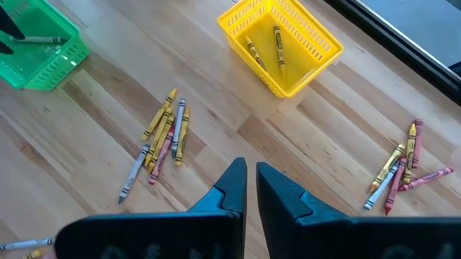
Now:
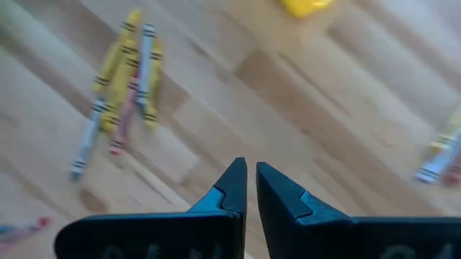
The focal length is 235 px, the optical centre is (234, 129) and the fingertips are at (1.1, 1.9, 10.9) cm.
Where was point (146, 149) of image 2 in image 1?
[174, 182]
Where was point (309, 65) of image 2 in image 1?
[286, 127]
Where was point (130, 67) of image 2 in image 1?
[168, 125]
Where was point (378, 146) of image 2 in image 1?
[336, 184]
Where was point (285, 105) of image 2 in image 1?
[271, 153]
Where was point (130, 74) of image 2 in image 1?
[167, 129]
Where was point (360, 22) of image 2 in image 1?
[318, 101]
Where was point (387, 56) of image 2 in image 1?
[336, 123]
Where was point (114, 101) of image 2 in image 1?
[155, 147]
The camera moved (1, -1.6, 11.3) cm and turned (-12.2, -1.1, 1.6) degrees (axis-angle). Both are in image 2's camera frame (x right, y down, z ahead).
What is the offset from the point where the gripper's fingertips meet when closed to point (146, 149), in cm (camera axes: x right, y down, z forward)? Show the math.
Match in image 1: (174, 182)
Lens distortion: small
Without the rotation = (174, 182) rotated by (12.2, 1.1, -1.6) degrees = (181, 133)
Parallax in x = 181 - 146 = 35 px
Pixels from centre = 181 - 234 = -53 px
Depth = (focal length · move right - pixels from centre · move ahead) / parallax = (235 · 1 - (-53) · 11.3) / 35 = (235 - (-598.9)) / 35 = 833.9 / 35 = 23.8 cm
Right of the camera = (x - centre x) · depth / focal length = (146 - 234) · 23.8 / 235 = -8.9 cm
Down from the camera = (y - centre y) · depth / focal length = (149 - 129) · 23.8 / 235 = 2.0 cm
From the fingertips = (right, down, depth) - fingertips = (-8.9, 2.0, 23.8) - (1.1, 1.9, 10.9) = (-10.0, 0.1, 12.9) cm
Would the fingertips close on that exact spot? no
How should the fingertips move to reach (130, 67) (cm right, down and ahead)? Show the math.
Match in image 1: (168, 125)
Lens distortion: small
Without the rotation = (168, 125) rotated by (12.2, 1.1, -1.6) degrees = (170, 76)
Parallax in x = 170 - 130 = 40 px
Pixels from centre = 170 - 234 = -64 px
Depth = (focal length · move right - pixels from centre · move ahead) / parallax = (235 · 1 - (-64) · 11.3) / 40 = (235 - (-723.2)) / 40 = 958.2 / 40 = 24.0 cm
Right of the camera ≈ -10.7 cm
Down from the camera ≈ -6.4 cm
From the fingertips = (right, down, depth) - fingertips = (-10.7, -6.4, 24.0) - (1.1, 1.9, 10.9) = (-11.8, -8.3, 13.1) cm
Would the fingertips close on that exact spot? no
